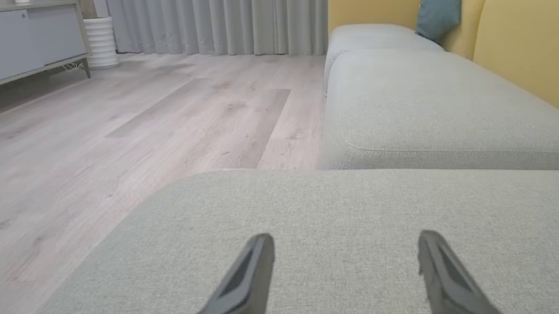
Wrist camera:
Could you tell me how far apart the spot at 551,150 and the spot at 256,249 really are? In inches, please. Round it. Answer in a sentence.
The spot at 256,249 lies at a distance from the spot at 551,150 of about 28 inches.

From where this photo was taken, how far away is the spot at 417,160? In inches, please. Round it. Answer in a sentence.
The spot at 417,160 sits 25 inches from the camera.

Check whether the distance from the camera to the spot at 57,240 is below 20 inches. True or false?
false

depth check: the spot at 551,32 vs the spot at 256,249, which is farther
Answer in a sentence.
Looking at the spot at 551,32 and the spot at 256,249, the one further back is the spot at 551,32.

Can you tell if the spot at 551,150 is closer to the camera than the spot at 108,84? True or false?
true

What's the distance to the spot at 79,23 from the camera position? In inches, please. Round it. Answer in a sentence.
The spot at 79,23 lies at roughly 113 inches from the camera.

If you measured straight from the spot at 79,23 to the spot at 551,32 with a ruler, what would you get? In inches, please. Round it. Answer in a sentence.
The Euclidean distance from the spot at 79,23 to the spot at 551,32 measures 113 inches.

